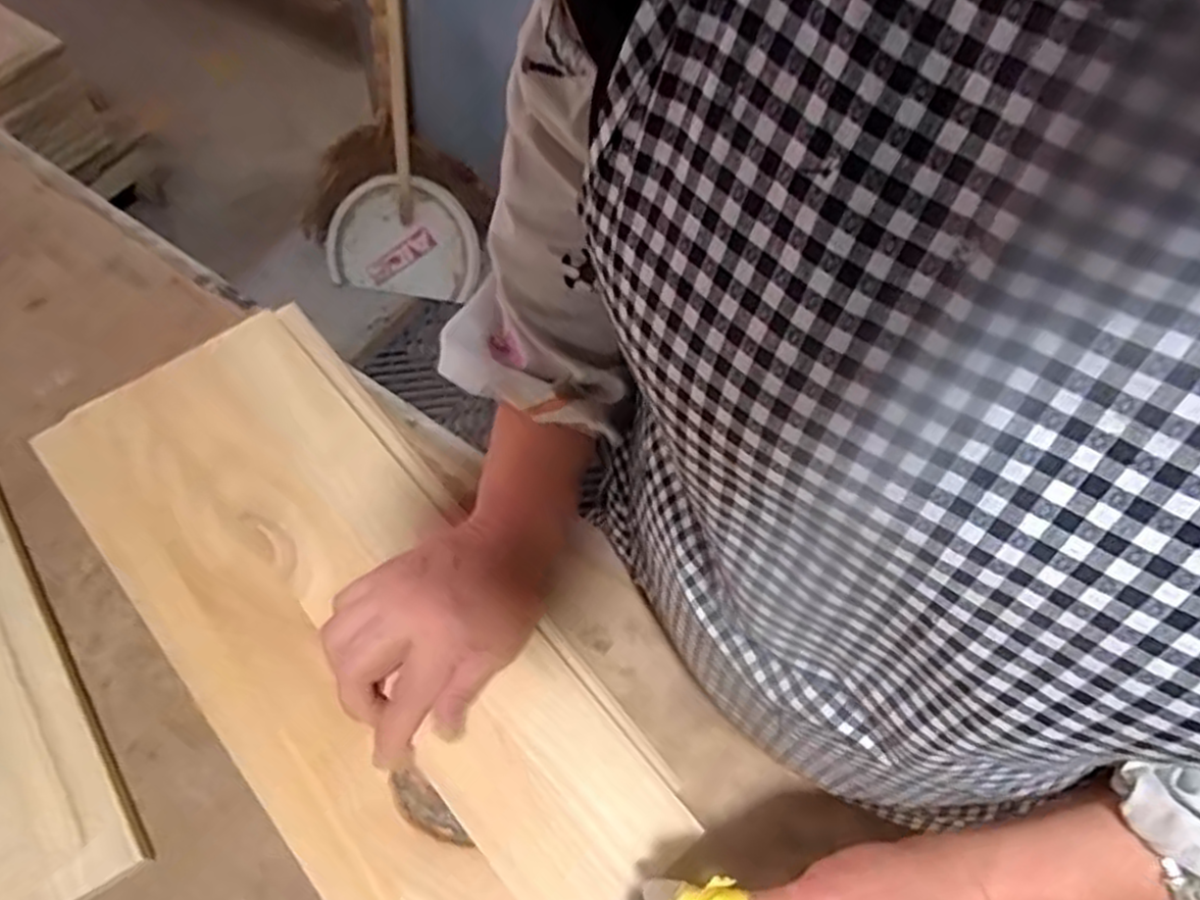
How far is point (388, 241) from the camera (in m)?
1.555
